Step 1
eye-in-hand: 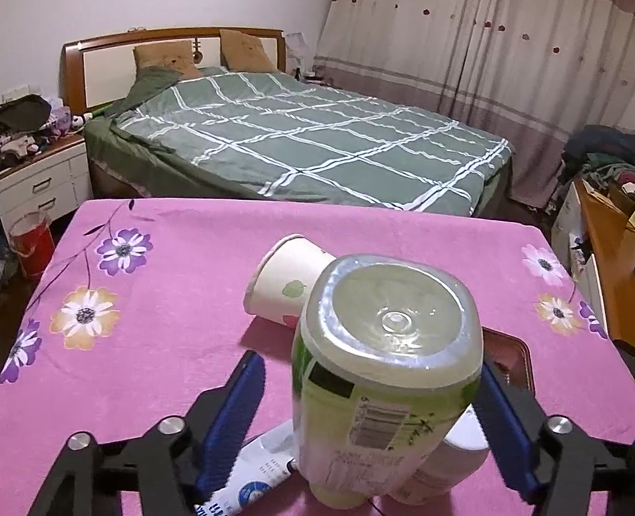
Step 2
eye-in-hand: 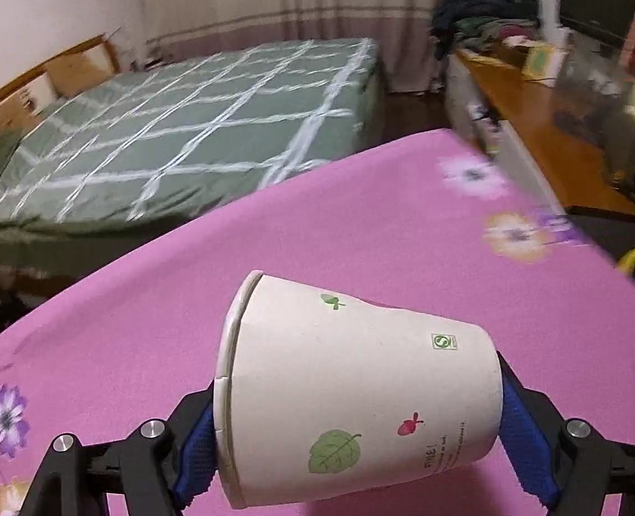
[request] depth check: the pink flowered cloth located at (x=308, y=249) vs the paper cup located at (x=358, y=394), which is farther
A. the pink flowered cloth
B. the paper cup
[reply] A
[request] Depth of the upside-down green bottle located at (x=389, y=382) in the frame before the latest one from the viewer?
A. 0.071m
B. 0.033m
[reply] A
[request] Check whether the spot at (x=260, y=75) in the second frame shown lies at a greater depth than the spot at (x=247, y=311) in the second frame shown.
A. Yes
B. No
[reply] A
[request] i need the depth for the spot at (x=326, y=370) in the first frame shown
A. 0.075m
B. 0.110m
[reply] A
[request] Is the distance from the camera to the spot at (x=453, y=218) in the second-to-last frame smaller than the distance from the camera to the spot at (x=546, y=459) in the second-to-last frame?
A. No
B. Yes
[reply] A
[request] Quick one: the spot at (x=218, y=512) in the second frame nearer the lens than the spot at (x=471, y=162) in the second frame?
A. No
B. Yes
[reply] B
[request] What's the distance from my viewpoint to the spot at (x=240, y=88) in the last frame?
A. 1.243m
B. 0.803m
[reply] A
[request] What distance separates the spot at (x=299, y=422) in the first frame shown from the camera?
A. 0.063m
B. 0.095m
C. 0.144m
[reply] B
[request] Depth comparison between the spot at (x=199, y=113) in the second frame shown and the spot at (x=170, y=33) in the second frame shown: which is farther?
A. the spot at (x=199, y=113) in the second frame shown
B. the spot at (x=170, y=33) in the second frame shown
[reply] B
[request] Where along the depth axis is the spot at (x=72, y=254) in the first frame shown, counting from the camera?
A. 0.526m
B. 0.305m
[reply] B
